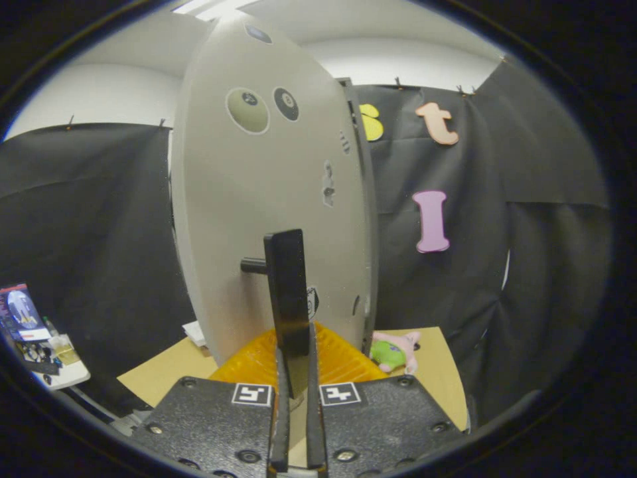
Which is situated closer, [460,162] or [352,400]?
[352,400]

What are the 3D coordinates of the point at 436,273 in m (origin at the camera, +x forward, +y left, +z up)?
(0.763, -0.470, -0.150)

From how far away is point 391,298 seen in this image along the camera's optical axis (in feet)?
2.693

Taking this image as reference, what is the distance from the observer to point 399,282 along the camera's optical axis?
0.806 m

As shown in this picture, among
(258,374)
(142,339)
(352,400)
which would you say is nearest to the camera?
(352,400)

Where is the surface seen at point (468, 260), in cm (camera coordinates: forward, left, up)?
(71.8, -60.7, -8.9)

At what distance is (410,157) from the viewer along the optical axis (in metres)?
0.727

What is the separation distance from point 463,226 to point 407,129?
0.478m

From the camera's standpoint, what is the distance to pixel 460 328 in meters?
0.752

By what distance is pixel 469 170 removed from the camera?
0.669 metres

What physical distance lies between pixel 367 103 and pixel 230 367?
0.999 m

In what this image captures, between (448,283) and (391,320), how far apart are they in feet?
0.973

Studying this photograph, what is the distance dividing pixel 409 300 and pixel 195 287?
2.878 ft

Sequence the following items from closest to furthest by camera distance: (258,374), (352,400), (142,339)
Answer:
1. (352,400)
2. (258,374)
3. (142,339)

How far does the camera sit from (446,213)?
0.722m

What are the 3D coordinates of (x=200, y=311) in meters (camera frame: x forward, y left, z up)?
(0.087, 0.056, -0.040)

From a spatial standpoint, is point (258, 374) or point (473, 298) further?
point (473, 298)

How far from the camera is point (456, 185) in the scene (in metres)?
0.695

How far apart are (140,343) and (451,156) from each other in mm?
1597

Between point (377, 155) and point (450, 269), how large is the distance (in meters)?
0.572

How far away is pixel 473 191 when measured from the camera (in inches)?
26.67

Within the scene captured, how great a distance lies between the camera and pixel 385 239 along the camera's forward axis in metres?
0.796
